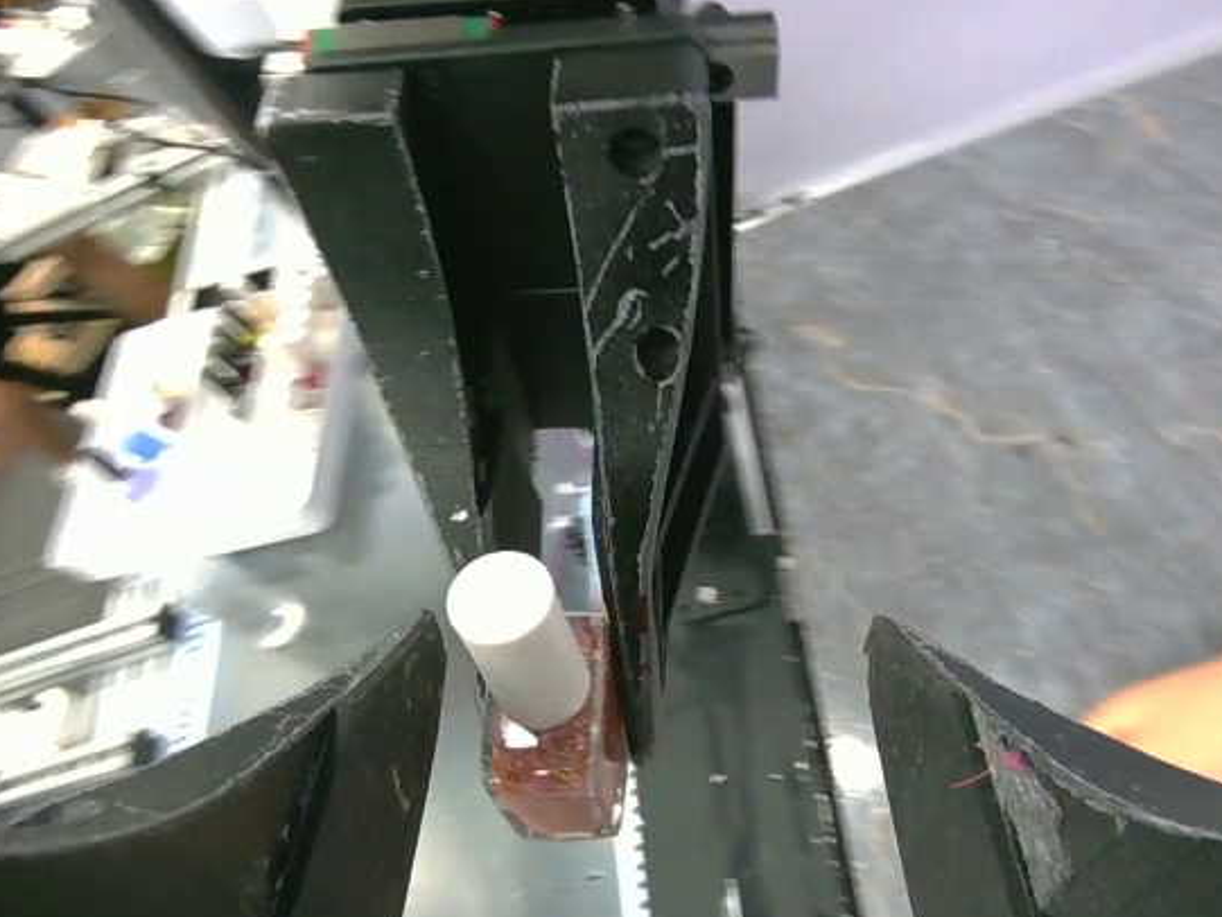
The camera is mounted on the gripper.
### Name the smaller of the two real objects: the white cap at column 504, row 613 or the tiny bottle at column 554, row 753.
white cap

### Down or up: in the picture, where is the tiny bottle compared with the white cap at column 504, row 613?
down

